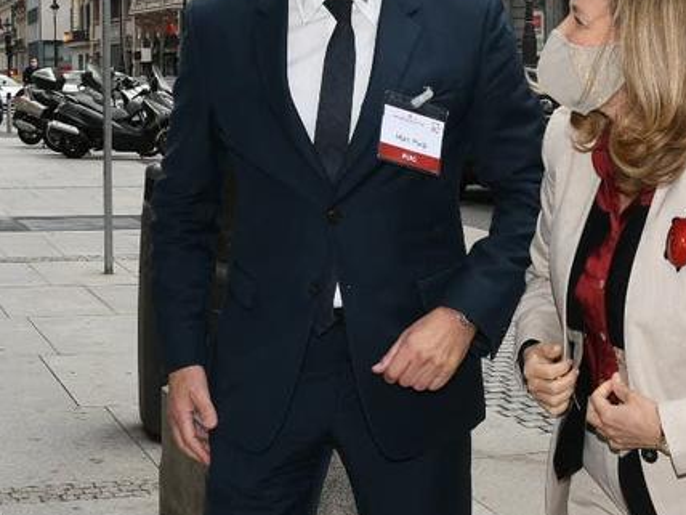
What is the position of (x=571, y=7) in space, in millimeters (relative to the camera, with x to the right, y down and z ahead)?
(411, -450, 2767)

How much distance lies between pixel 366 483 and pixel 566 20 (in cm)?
96

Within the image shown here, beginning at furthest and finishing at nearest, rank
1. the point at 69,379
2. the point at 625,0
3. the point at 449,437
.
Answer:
the point at 69,379 → the point at 449,437 → the point at 625,0

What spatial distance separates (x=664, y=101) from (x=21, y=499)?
152 inches

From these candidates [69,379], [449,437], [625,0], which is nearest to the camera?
[625,0]

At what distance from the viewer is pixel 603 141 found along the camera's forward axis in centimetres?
273

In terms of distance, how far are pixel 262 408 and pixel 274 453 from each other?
3.6 inches

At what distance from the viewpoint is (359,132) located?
9.63ft

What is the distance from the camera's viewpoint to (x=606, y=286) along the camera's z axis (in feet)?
8.81

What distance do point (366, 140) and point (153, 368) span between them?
11.8 feet

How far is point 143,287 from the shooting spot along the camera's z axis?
6.24 meters

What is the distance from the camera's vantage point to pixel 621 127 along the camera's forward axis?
2.58 meters

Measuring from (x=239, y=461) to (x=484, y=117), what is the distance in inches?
32.5

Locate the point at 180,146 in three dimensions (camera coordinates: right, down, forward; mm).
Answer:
(-333, -228, 3195)

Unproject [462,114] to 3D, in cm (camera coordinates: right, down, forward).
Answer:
(24, -28, 307)

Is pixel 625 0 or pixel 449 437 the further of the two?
pixel 449 437

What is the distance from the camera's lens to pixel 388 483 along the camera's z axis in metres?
3.00

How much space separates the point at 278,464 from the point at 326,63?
78 centimetres

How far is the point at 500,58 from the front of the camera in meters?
3.11

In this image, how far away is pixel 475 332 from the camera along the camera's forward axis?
9.57 ft

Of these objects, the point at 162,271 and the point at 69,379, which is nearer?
the point at 162,271

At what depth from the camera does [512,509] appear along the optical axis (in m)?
5.74
